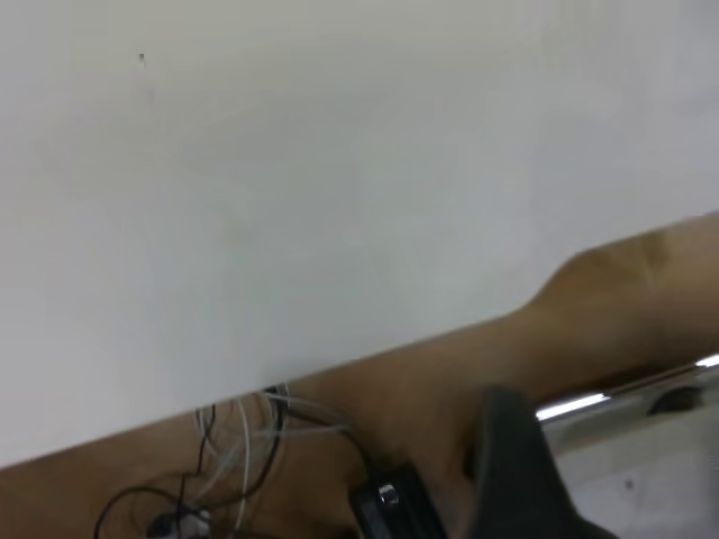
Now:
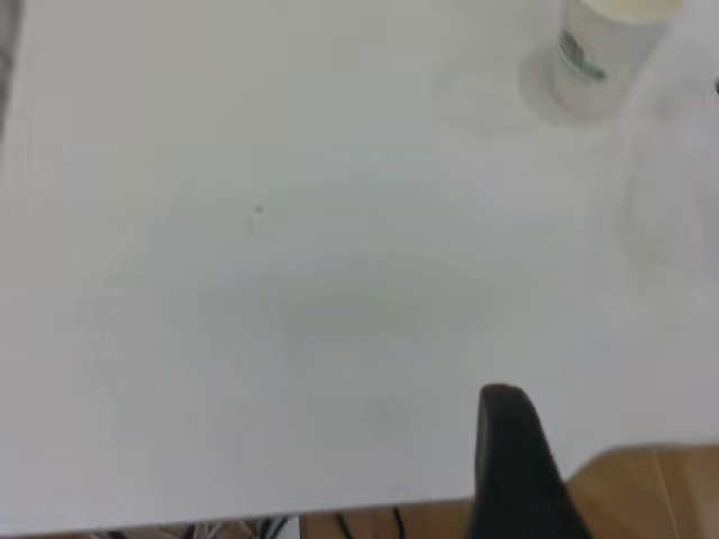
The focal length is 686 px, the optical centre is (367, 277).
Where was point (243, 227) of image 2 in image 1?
[131, 88]
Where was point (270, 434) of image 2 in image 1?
[228, 318]
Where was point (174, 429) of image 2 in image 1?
[127, 334]
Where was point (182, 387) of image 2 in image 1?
[121, 289]
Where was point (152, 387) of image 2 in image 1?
[88, 296]
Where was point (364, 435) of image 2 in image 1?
[326, 298]
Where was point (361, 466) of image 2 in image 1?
[329, 330]
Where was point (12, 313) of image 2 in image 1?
out of view
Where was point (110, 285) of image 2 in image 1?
[2, 191]
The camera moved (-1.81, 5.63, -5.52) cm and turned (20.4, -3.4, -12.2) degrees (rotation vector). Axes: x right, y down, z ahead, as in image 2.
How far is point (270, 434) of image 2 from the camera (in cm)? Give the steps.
Match in image 1: (228, 318)
Lens distortion: small
With the camera's turn undone = (228, 318) rotated by (-20.4, 3.4, 12.2) degrees = (227, 546)
Parallax in y = 546 − 434 = 112 px
Pixels from centre = 546 − 277 = 269 px
Depth = (focal length × move down − pixels from centre × move ahead) ÷ parallax = (686 × 5.63 − 269 × (-5.52)) ÷ 112 = (3862.18 − (-1484.88)) ÷ 112 = 5347.06 ÷ 112 = 47.7 cm
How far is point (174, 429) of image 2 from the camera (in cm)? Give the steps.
Match in image 1: (127, 334)
Lens distortion: small
With the camera's turn undone = (127, 334) rotated by (-20.4, 3.4, 12.2) degrees = (120, 539)
Parallax in y = 539 − 429 = 110 px
Pixels from centre = 539 − 277 = 262 px
Depth = (focal length × move down − pixels from centre × move ahead) ÷ parallax = (686 × 5.63 − 262 × (-5.52)) ÷ 110 = (3862.18 − (-1446.24)) ÷ 110 = 5308.42 ÷ 110 = 48.3 cm
